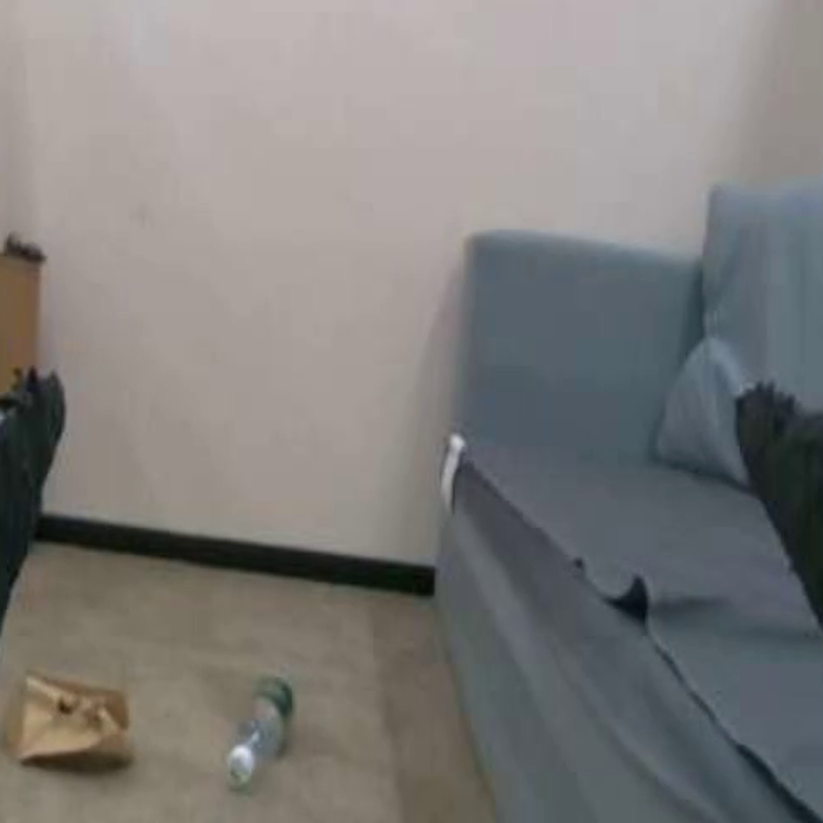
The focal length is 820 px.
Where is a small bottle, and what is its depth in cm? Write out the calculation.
Position in the image: (260, 730)
Edges: (240, 787), (287, 682)
Size in pixels = √((287 - 240)² + (787 - 682)²) = 115 px
Physical size ≈ 14.3 cm
Distance = focal length · physical size / size in pixels = 820 · 14.3 / 115 = 102.0 cm
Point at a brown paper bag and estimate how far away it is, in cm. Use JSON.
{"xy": [72, 718], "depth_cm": 100.2}
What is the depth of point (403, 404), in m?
1.691
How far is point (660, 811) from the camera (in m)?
0.527
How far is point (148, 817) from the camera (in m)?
0.940
